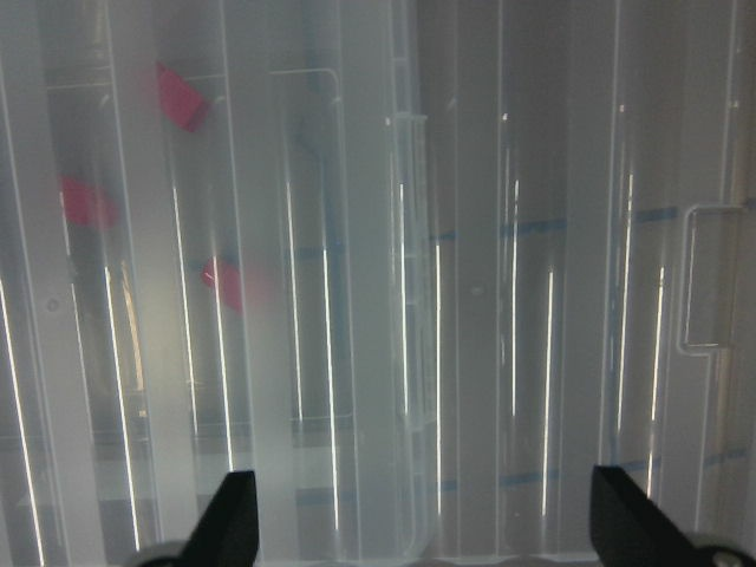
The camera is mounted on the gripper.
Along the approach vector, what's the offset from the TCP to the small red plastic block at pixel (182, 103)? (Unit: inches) 6.1 in.
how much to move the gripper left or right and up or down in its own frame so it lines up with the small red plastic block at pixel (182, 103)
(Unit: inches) Left: 4.8 in, then up: 5.7 in.
